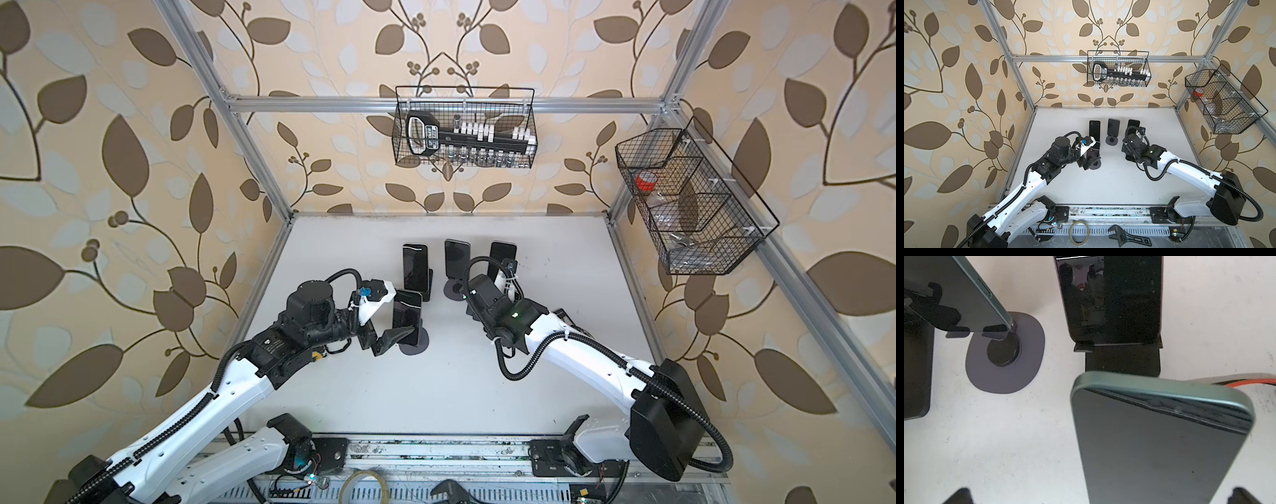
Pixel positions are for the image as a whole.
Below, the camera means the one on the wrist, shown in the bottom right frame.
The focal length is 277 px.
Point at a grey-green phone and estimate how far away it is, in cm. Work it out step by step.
Pixel: (1156, 447)
Opposite edges: (1078, 445), (1231, 463)
Span in the image = √((1231 - 1078)² + (463 - 445)²) = 154 px
Actual span ≈ 6.8 cm
Depth = focal length · actual span / span in the image = 277 · 6.8 / 154 = 12.2 cm
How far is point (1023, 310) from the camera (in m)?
0.298
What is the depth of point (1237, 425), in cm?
10.2
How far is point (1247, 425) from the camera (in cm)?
10.2
